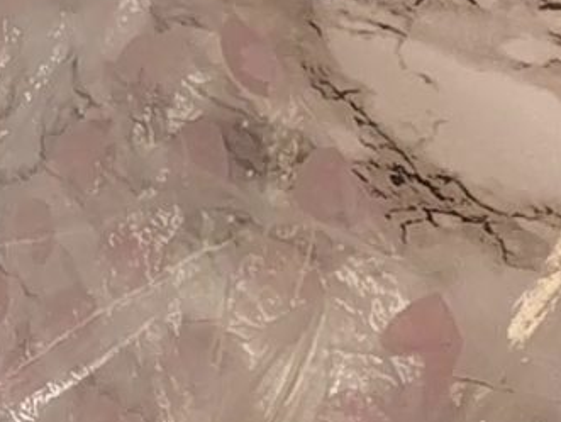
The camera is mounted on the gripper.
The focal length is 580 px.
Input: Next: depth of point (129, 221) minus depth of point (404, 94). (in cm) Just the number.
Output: 4.0
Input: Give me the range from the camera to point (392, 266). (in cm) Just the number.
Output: 13.0
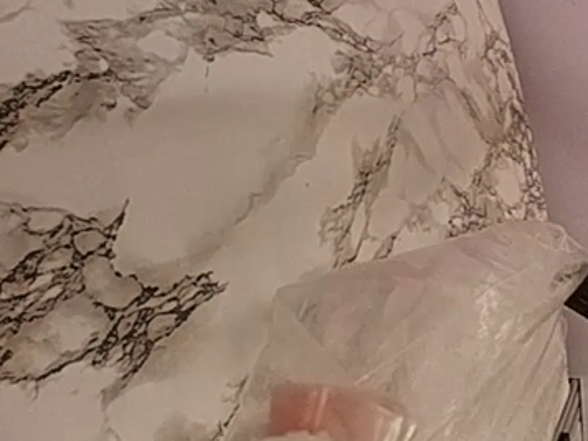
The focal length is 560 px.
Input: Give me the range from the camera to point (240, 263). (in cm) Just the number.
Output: 24.4
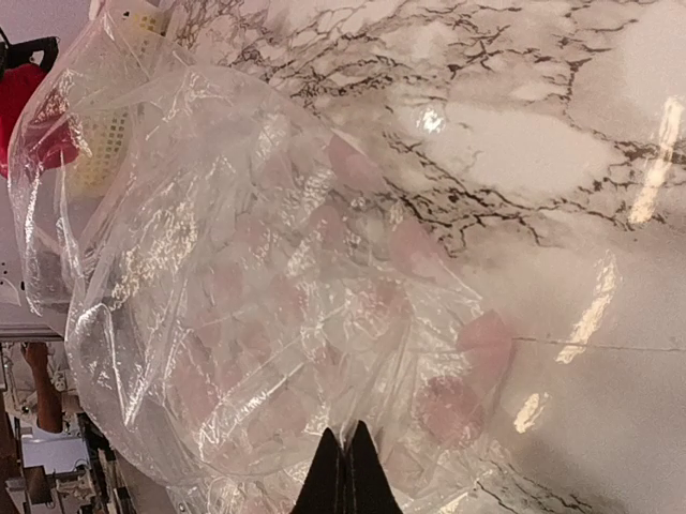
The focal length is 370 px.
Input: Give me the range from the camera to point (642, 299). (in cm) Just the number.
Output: 6.8
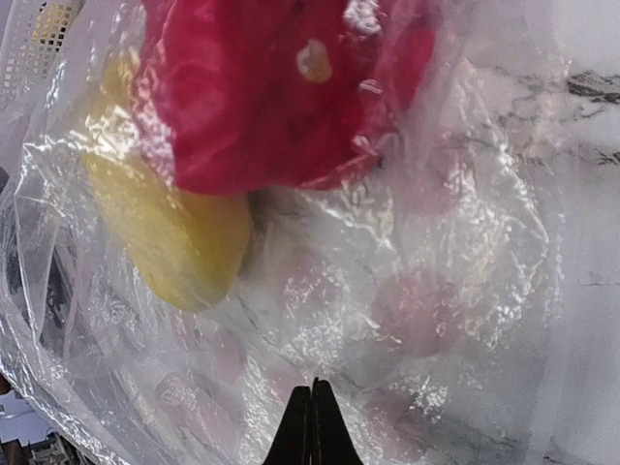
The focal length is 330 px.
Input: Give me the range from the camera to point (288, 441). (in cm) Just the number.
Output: 6.5
